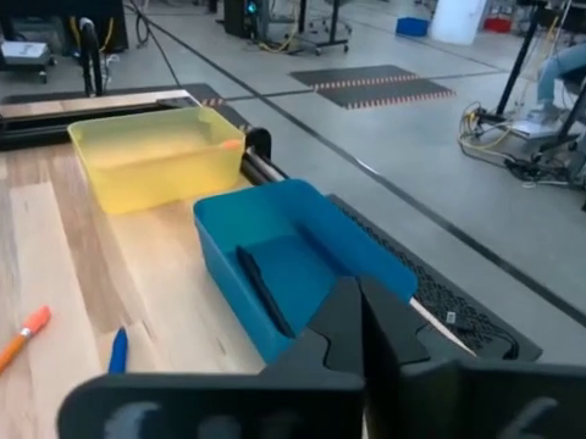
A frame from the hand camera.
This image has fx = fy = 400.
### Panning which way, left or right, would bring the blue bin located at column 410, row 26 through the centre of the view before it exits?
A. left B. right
B.

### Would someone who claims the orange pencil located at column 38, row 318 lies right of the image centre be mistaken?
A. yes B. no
A.

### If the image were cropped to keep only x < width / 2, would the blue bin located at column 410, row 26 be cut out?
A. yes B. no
A.

